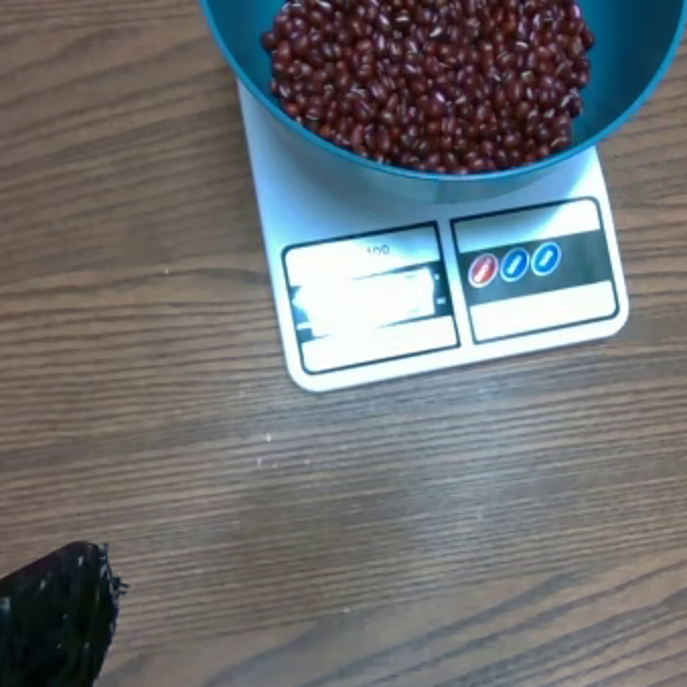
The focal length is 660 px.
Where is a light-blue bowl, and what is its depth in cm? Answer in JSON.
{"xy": [639, 13], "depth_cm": 24.6}
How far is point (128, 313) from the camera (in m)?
0.290
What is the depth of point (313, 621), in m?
0.277
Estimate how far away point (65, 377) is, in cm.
28.3
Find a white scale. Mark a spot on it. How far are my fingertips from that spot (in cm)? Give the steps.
Where the fingertips would meet: at (429, 583), depth ≈ 9.5 cm
White scale: at (422, 288), depth ≈ 28.6 cm
Forward = object depth - fingertip depth = 28.6 - 9.5 = 19.1 cm
Right of the fingertips ≈ -0.5 cm
Down from the fingertips ≈ -6.0 cm
Distance = √(forward² + right² + down²) = √(19.1² + (-0.5)² + (-6.0)²) = 20.0 cm
